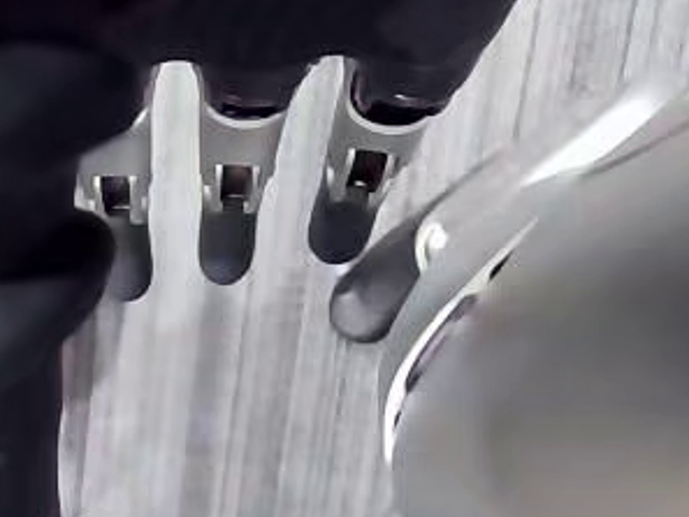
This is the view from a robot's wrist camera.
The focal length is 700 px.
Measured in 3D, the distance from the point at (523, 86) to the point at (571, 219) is 503 millimeters.
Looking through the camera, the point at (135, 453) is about 613 millimeters away.
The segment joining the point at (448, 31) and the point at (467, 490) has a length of 77 millimeters.
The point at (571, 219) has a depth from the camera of 130 millimeters.
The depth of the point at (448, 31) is 91 millimeters.
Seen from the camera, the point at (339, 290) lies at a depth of 617 millimeters.
